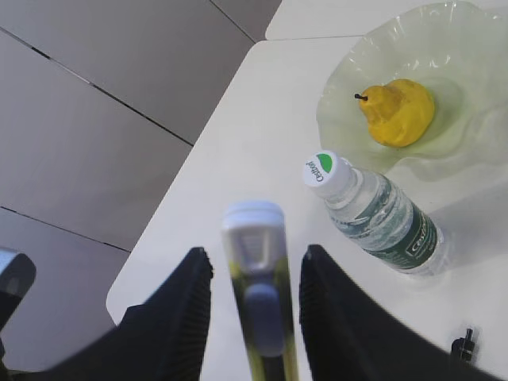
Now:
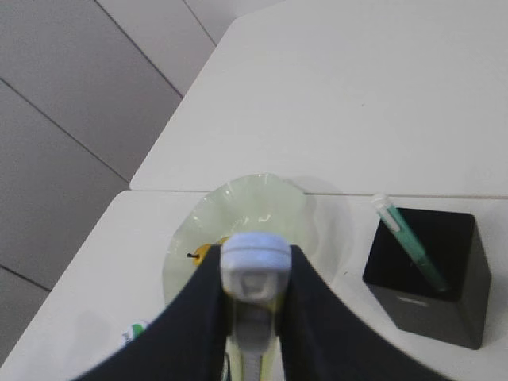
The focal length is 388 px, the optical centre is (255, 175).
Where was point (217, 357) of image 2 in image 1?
on the gripper
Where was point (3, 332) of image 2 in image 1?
[153, 175]
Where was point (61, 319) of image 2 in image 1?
[209, 162]
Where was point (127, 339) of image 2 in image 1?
[312, 166]
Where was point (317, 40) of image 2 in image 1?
out of view
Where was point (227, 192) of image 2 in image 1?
[394, 29]
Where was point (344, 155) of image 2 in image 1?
out of view
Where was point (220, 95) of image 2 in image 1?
out of view
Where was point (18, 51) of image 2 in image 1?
out of view
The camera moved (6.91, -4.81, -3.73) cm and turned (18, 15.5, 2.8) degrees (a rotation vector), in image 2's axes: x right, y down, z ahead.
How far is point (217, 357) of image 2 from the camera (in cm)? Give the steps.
In image 1: it moves with the camera, so can't triangulate
Depth ≈ 8.1 cm
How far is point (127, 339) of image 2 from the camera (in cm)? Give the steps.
In image 1: (312, 166)
Lens distortion: small
With the camera's turn undone = (312, 166) rotated by (-18, -15.5, -2.8) degrees = (208, 291)
Parallax in x = 208 - 127 = 81 px
Pixels from centre = 208 - 255 = -47 px
Depth = (focal length × move right - pixels from centre × move ahead) / parallax = (388 × 6.91 - (-47) × (-3.73)) / 81 = (2681.08 - 175.31) / 81 = 2505.77 / 81 = 30.9 cm
